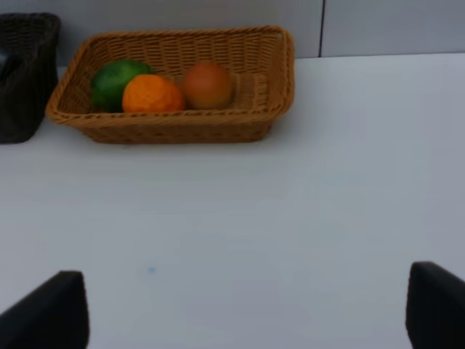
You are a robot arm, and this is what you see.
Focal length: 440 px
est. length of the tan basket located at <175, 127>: 286 millimetres.
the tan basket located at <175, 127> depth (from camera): 514 millimetres.
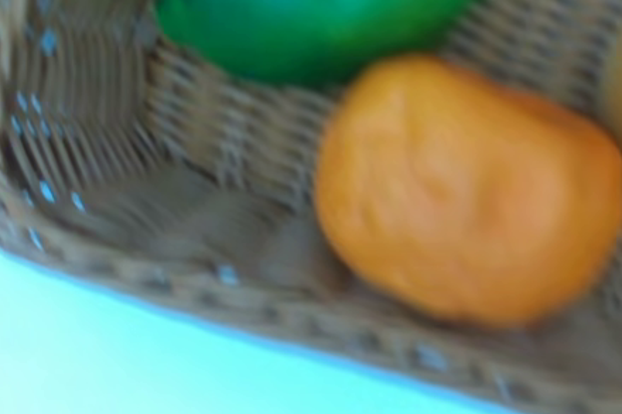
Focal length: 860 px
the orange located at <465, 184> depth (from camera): 195 millimetres.
